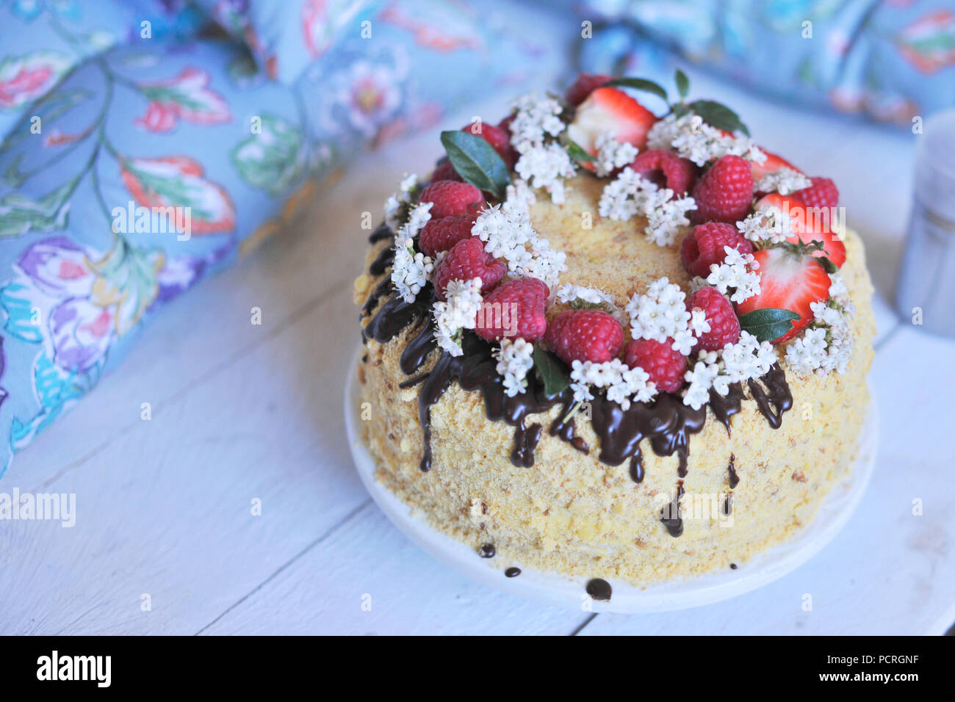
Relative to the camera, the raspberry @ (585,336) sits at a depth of 44cm.
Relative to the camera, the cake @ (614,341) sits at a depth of 44cm.
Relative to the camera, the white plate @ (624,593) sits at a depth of 47cm.
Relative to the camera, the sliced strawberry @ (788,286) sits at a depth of 46cm.
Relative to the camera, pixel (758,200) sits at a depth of 50cm.
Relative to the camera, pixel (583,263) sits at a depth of 49cm.
